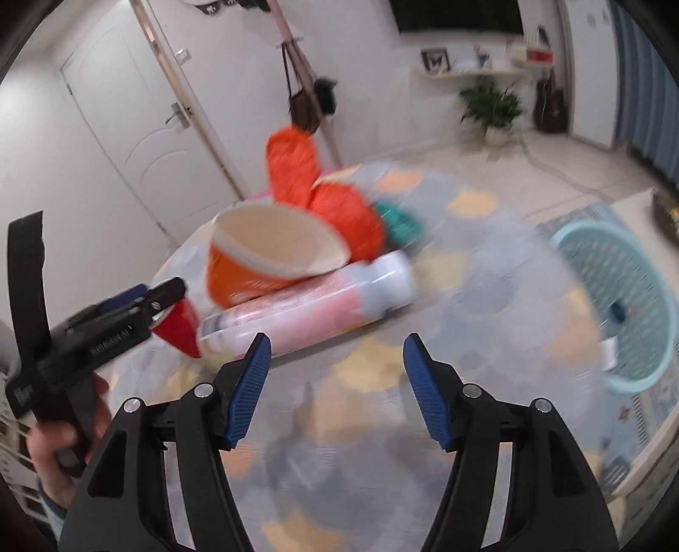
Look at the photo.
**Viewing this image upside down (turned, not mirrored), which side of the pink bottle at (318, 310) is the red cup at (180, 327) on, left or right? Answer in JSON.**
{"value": "right"}

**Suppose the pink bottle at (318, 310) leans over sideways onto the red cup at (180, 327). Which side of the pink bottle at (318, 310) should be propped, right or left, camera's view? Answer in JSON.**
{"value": "left"}

